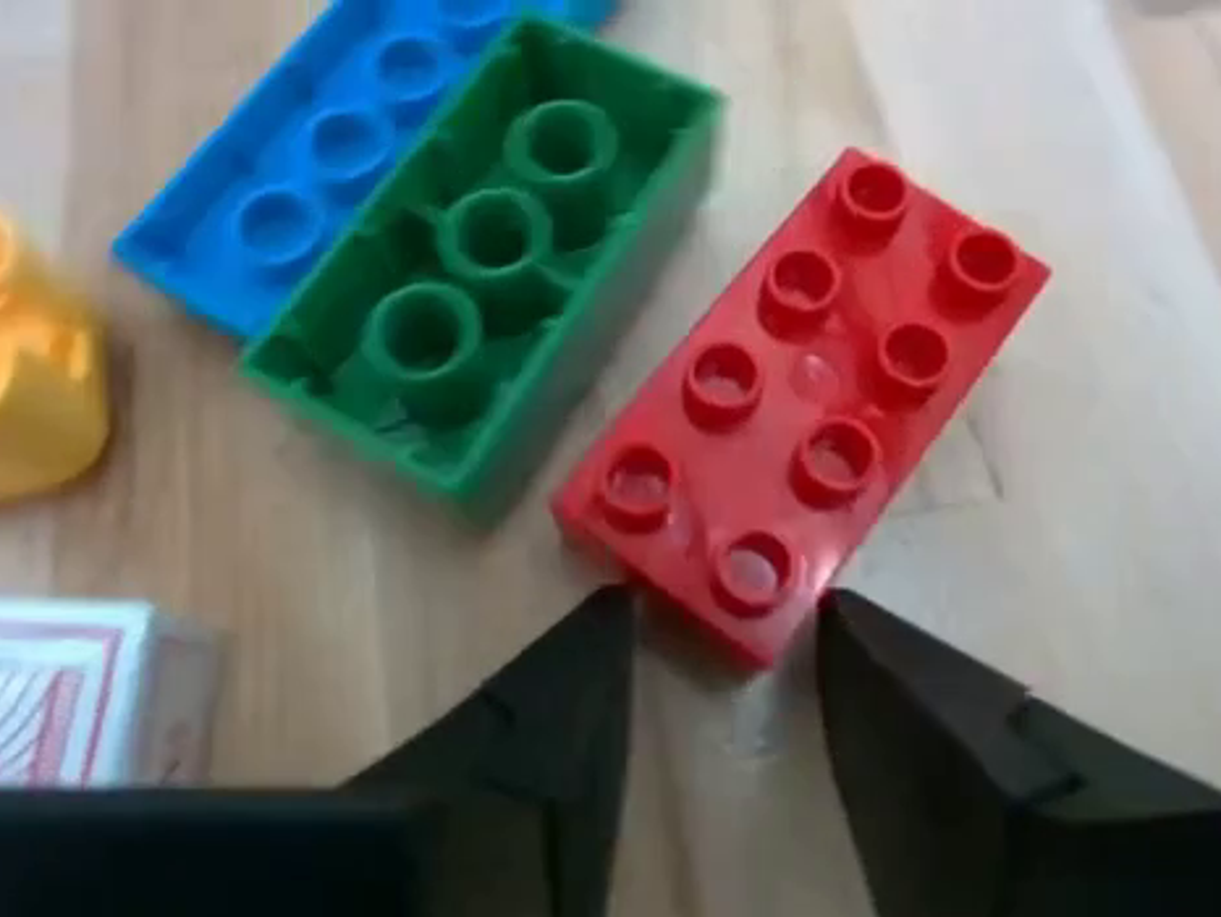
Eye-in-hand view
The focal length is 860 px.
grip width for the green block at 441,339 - 3.5 centimeters.
